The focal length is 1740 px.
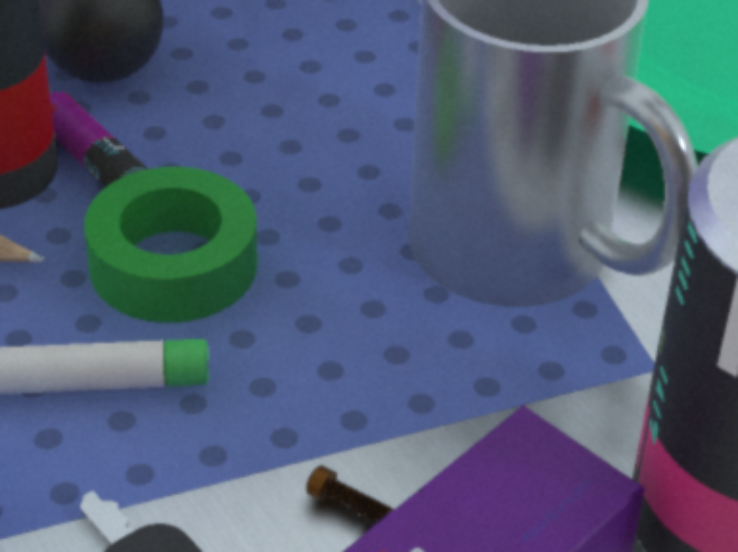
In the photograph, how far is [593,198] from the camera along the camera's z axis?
0.54m

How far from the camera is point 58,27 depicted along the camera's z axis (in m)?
0.61

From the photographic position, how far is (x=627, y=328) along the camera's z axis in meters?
0.55

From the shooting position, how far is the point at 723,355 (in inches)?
16.26

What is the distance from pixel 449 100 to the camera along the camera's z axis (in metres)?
0.51

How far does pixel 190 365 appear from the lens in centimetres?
51.8

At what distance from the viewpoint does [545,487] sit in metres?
0.45

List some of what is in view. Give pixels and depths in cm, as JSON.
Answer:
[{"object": "battery", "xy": [91, 142], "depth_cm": 58.9}, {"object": "bolt", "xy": [344, 495], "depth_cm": 48.9}]

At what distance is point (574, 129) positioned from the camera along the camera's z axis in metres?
0.51
